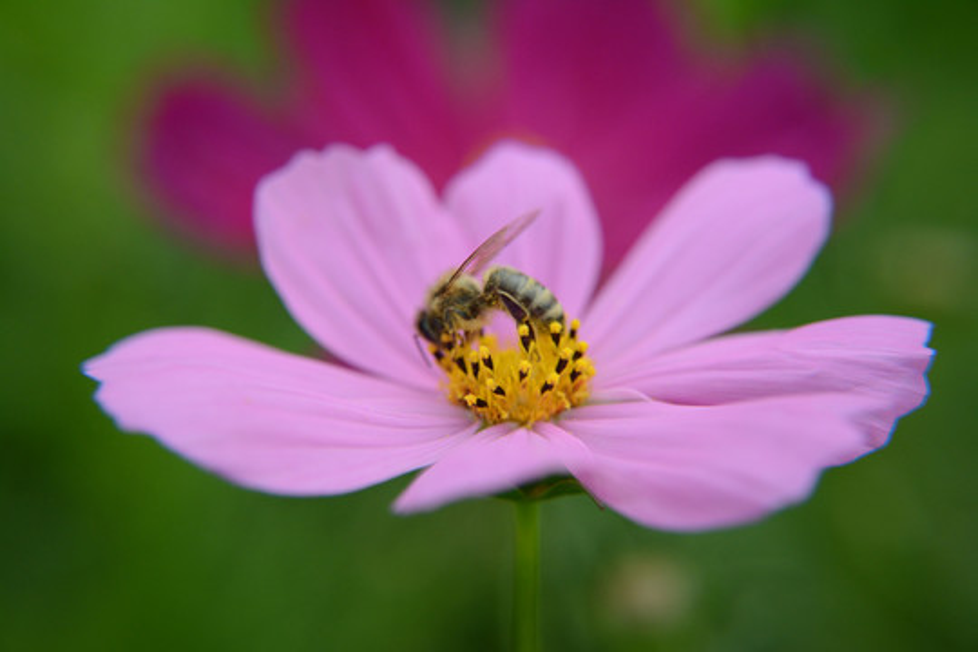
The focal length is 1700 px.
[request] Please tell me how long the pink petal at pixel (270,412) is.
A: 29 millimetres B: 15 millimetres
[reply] A
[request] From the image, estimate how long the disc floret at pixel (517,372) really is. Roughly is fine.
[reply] 13 millimetres.
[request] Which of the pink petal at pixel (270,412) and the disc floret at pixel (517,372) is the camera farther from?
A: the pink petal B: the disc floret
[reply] B
